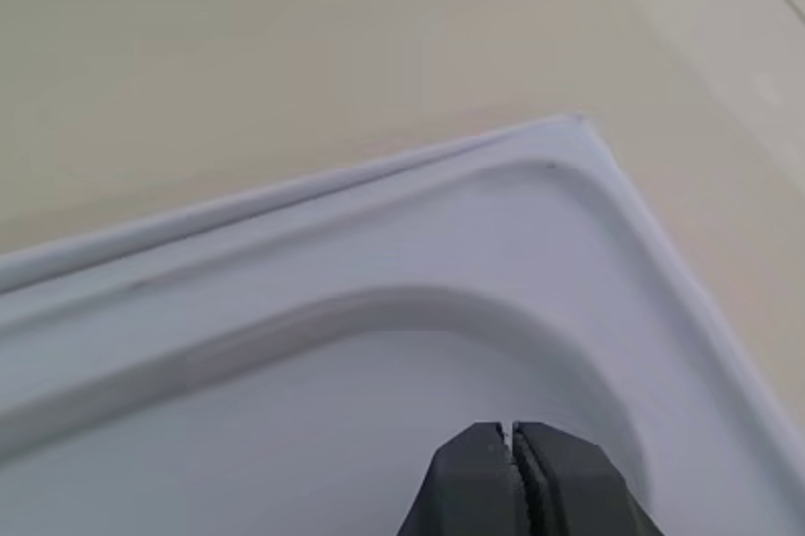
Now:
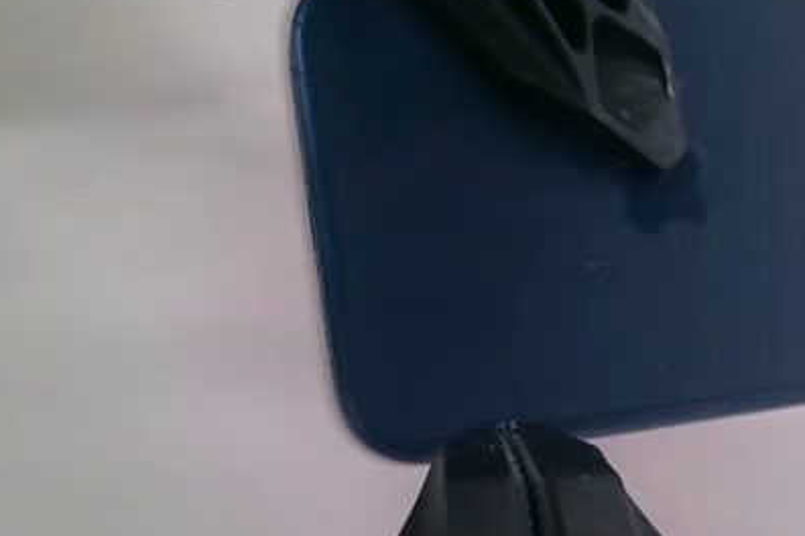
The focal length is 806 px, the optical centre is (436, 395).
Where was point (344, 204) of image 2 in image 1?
out of view
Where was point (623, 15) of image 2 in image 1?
out of view
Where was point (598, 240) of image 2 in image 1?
out of view
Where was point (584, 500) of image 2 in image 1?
on the gripper
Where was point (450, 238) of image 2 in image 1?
out of view
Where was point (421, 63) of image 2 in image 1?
out of view
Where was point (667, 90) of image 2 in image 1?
out of view
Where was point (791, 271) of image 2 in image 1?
out of view
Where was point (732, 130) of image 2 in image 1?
out of view
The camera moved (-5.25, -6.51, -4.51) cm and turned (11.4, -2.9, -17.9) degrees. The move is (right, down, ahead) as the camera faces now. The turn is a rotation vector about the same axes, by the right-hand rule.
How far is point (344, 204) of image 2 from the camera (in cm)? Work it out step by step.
Same point in image 1: out of view, so can't triangulate
Depth by eye ≈ 11.2 cm
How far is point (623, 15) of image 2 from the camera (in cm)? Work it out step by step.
Same point in image 1: out of view, so can't triangulate
Depth by eye ≈ 11.4 cm
